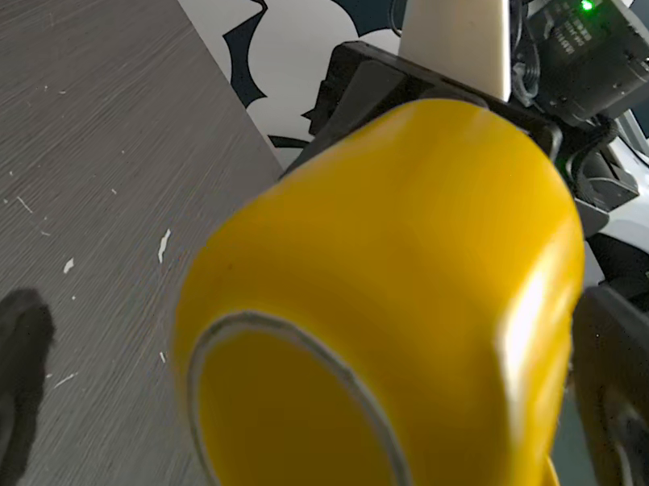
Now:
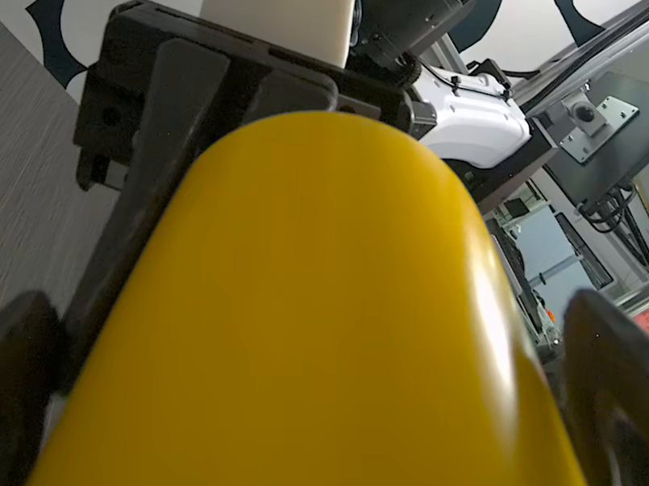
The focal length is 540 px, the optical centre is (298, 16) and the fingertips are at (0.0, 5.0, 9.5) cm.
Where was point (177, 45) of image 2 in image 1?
[371, 64]
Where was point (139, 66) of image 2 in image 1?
[346, 77]
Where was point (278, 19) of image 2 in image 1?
[451, 58]
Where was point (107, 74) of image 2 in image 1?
[331, 84]
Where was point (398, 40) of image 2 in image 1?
[586, 104]
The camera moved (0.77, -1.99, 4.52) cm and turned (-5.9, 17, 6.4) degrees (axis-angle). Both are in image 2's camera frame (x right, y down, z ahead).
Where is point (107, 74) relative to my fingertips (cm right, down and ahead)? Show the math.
Match in image 1: (331, 84)
Lens distortion: small
Without the rotation = (331, 84) rotated by (5.9, -17, -6.4) degrees = (173, 34)
Disparity in x = 173 - 107 = 66 px
Pixels from centre = 173 - 298 = -125 px
Depth = (focal length * move right - pixels from centre * move ahead) / disparity = (540 * 0.77 - (-125) * 4.52) / 66 = (415.8 - (-565)) / 66 = 980.8 / 66 = 14.9 cm
Right of the camera = (x - centre x) * depth / focal length = (107 - 298) * 14.9 / 540 = -5.3 cm
Down from the camera = (y - centre y) * depth / focal length = (74 - 16) * 14.9 / 540 = 1.6 cm
Offset = (right, down, depth) - fingertips = (-5.3, 1.6, 14.9) - (0.0, 5.0, 9.5) = (-5.3, -3.4, 5.4) cm
Would closing now pinch that exact spot? no
